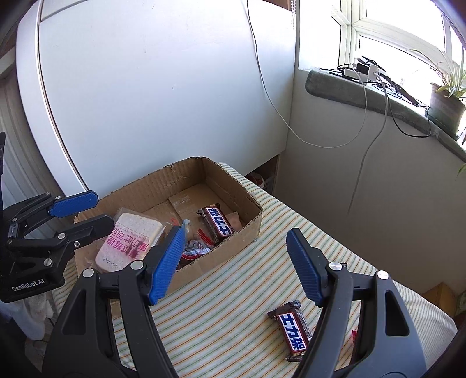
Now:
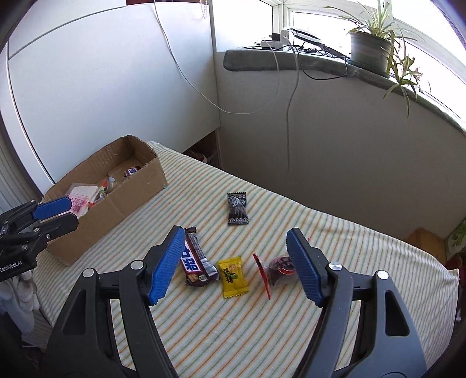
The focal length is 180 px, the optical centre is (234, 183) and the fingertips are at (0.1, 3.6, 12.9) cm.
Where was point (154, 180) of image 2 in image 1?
[250, 235]
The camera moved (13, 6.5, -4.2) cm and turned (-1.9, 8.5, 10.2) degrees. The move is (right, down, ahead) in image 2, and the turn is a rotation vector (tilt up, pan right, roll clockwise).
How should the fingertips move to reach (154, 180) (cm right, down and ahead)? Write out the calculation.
In image 1: (250, 235)
Lens distortion: too large to triangulate
Depth ≈ 27.7 cm
Right of the camera ≈ -13.2 cm
Down from the camera ≈ -0.5 cm
From the fingertips = (right, down, depth) - fingertips = (-13.2, -0.5, 27.7) - (0.1, 3.6, 12.9) = (-13.3, -4.1, 14.8) cm
Would the fingertips close on that exact spot? no
